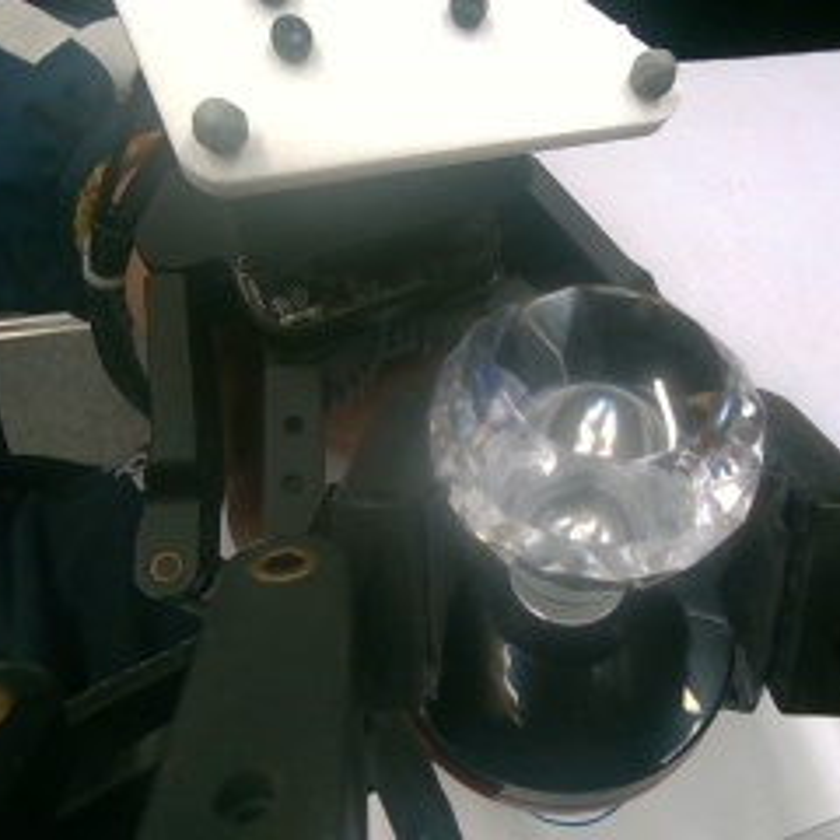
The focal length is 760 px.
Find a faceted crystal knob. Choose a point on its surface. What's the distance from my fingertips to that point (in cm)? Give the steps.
Where the fingertips would meet: at (576, 464), depth ≈ 11.2 cm
Faceted crystal knob: at (596, 418), depth ≈ 7.7 cm
Ahead = object depth - fingertip depth = 7.7 - 11.2 = -3.5 cm
Right of the fingertips ≈ -0.1 cm
Down from the fingertips ≈ -0.7 cm
Total distance = √(ahead² + right² + down²) = √((-3.5)² + (-0.1)² + (-0.7)²) = 3.6 cm
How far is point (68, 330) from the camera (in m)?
1.27
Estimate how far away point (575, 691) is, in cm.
9.1
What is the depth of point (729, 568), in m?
0.09
